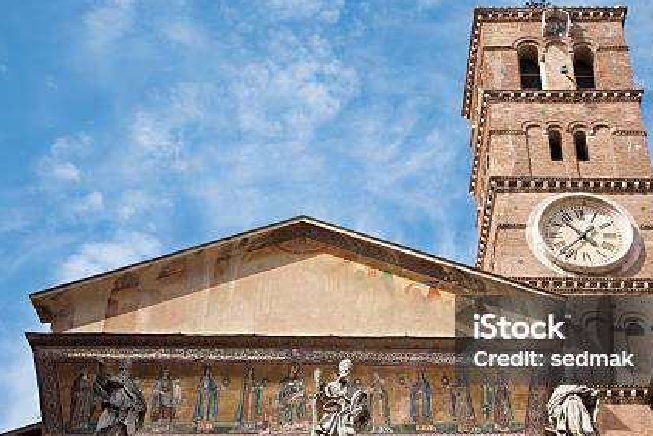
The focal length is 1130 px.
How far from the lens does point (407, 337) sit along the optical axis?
20.4 m

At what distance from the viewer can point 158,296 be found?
21.5m

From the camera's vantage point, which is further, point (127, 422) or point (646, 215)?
point (646, 215)

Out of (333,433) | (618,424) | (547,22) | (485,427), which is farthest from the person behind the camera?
(547,22)

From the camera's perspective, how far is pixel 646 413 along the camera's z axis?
25.7 meters

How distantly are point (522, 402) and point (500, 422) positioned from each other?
0.59 metres

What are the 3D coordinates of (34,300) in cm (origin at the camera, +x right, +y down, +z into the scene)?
(-538, 153, 2109)

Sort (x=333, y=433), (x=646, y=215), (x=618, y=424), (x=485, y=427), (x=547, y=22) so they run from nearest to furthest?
(x=333, y=433) → (x=485, y=427) → (x=618, y=424) → (x=646, y=215) → (x=547, y=22)

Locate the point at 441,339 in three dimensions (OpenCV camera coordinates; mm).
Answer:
(2084, 2197, 20357)

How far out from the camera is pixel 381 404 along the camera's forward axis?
1979 cm

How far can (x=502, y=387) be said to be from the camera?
65.6 ft

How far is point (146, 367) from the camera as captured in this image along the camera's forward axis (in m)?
20.3

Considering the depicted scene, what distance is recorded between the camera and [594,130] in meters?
35.4

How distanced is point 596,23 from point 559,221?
32.9 feet

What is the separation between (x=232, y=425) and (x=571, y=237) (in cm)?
1560

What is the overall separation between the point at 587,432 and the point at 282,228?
30.8 ft

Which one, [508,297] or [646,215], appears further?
[646,215]

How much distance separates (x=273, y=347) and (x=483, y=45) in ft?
69.8

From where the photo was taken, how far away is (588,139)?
3519cm

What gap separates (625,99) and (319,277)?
60.0ft

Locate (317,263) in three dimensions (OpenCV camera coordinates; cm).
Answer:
(-16, 89, 2203)

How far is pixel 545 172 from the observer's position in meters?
34.2

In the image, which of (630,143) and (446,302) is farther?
(630,143)
